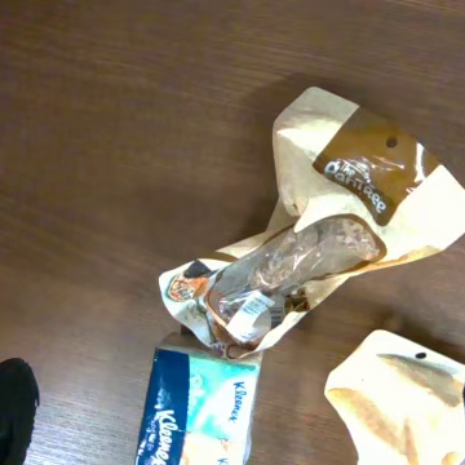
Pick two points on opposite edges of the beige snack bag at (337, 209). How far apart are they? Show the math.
Physical size ≈ 20.4 cm
Endpoints: (204, 343), (411, 135)
Size in pixels = √((411 − 204)² + (343 − 135)²) = 293 px
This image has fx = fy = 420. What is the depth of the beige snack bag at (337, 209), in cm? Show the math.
Distance = focal length × physical size / size in pixels = 420 × 20.4 / 293 = 29.2 cm
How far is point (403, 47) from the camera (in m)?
0.329
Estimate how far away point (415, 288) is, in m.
0.326
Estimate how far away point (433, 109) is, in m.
0.326
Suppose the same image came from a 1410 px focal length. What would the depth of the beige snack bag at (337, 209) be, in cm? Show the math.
Distance = focal length × physical size / size in pixels = 1410 × 20.4 / 293 = 98.2 cm
